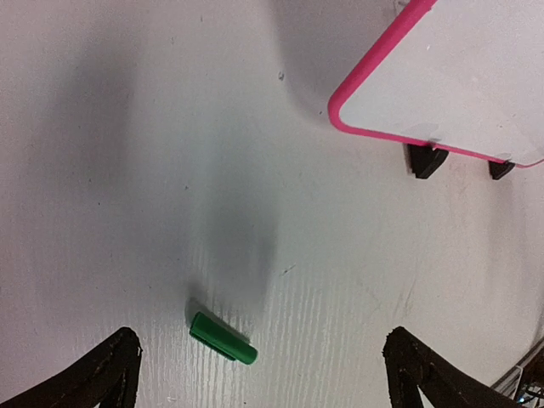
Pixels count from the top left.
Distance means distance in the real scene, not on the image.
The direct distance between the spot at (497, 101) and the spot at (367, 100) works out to 10cm.
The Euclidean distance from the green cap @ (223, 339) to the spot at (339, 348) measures 9cm.
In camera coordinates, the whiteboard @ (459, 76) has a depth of 12cm.
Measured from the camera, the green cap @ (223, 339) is 15cm away.
